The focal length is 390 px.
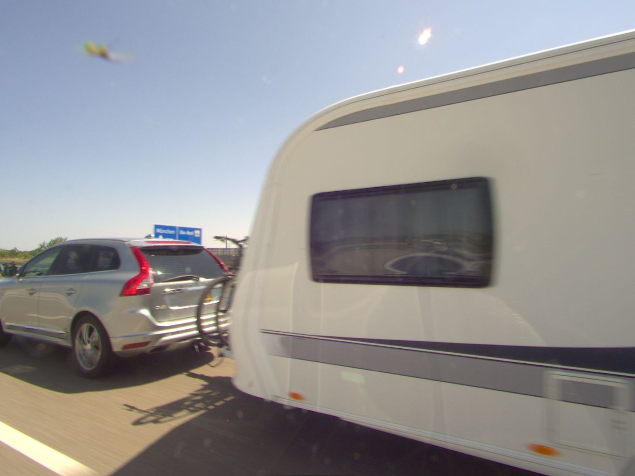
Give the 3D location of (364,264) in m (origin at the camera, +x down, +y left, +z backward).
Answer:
(0.17, -0.30, -2.52)

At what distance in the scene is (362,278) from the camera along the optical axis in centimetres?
252

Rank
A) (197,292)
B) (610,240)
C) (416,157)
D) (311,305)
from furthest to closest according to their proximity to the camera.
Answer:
(197,292) > (311,305) > (416,157) > (610,240)

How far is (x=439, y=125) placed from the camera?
2.33 meters

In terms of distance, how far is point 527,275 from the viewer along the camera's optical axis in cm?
220

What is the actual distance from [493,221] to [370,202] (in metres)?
0.73

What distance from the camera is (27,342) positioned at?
521cm

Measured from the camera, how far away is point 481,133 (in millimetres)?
2238

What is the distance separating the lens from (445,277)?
2.26 meters

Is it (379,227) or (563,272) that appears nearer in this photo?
(563,272)

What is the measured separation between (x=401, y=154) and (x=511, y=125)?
0.61 m

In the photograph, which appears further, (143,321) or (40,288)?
(40,288)

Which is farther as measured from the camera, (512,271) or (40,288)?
(40,288)

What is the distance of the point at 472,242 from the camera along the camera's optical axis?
7.62 ft

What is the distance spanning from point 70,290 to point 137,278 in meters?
1.16

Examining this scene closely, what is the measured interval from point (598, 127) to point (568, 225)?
0.47 meters

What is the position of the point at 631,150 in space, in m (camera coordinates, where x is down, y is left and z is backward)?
(-0.39, -1.47, -1.87)

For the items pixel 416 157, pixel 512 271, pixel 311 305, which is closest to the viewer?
pixel 512 271

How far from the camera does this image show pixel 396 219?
2.46 meters

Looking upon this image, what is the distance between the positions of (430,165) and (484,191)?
34cm

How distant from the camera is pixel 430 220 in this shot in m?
2.35

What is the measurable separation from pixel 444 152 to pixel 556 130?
22.1 inches

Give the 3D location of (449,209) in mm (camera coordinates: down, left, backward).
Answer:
(-162, -781, -2337)
